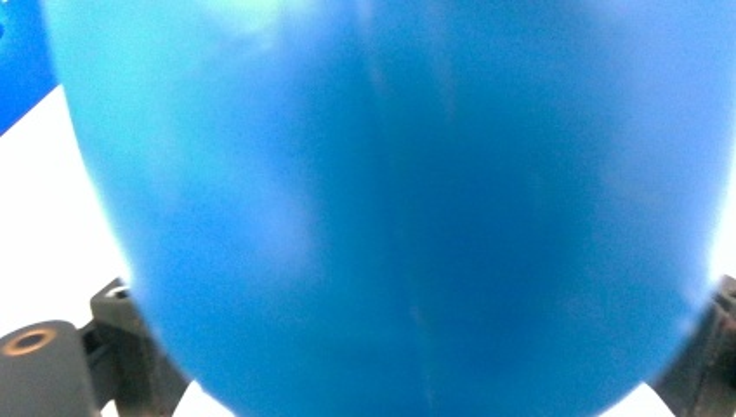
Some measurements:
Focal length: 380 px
* **which farther the spot at (59, 238) or the spot at (54, 143):** The spot at (54, 143)
* **the spot at (44, 205) z-depth:** 24.3 cm
* **lens-to-spot at (73, 280) distance:** 21.0 cm
* **the spot at (30, 40) depth from viewpoint:** 28.8 cm
* **the spot at (105, 337) camera range:** 6.4 cm
* **depth of the spot at (59, 313):** 20.1 cm
